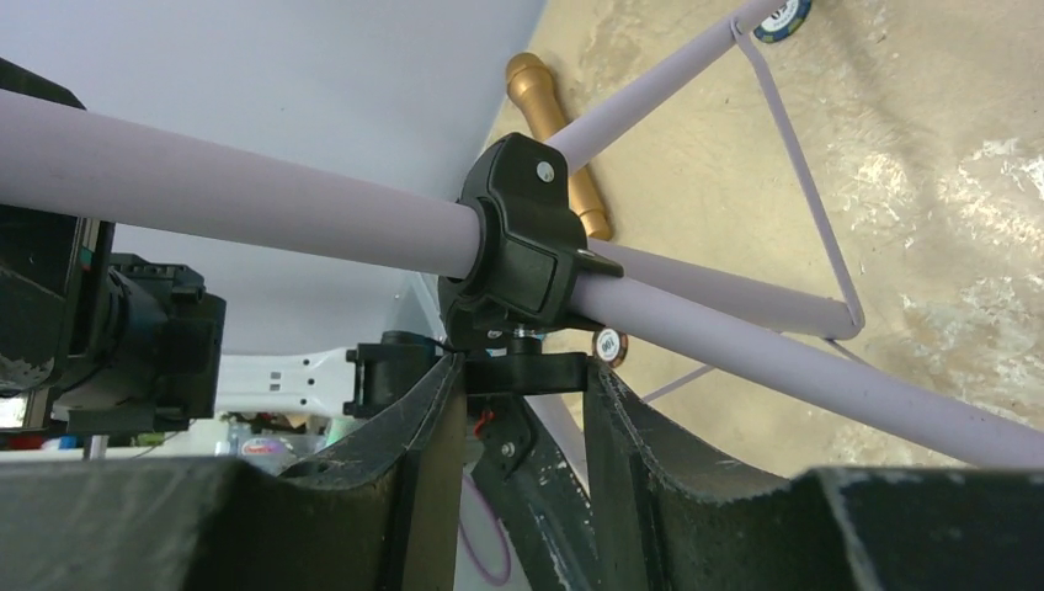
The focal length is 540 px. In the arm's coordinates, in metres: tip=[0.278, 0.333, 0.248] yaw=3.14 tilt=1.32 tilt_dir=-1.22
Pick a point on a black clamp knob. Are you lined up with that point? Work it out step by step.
Black clamp knob: pixel (527, 367)
Spot straight below the gripper: (880, 436)
Error right in the image: about 0.008 m (as if seen from straight overhead; perspective puts the point's pixel left of the landing spot)
Error up in the image: about 0.006 m
Image right, in the arm's axes = (cos(yaw), sin(yaw)) = (cos(3.14), sin(3.14)) = (-1.000, 0.002)
Image up, in the arm's axes = (-sin(yaw), cos(yaw)) = (-0.002, -1.000)
Move = error right * image right + error up * image up = 0.008 * (-1.000, 0.002) + 0.006 * (-0.002, -1.000) = (-0.008, -0.006) m
Goal = tip + move = (0.278, 0.333) + (-0.008, -0.006) = (0.270, 0.327) m
Distance to move = sqrt((-0.008)^2 + (-0.006)^2) = 0.010 m
Lined up (within 0.02 m)? 0.010 < 0.02, so yes
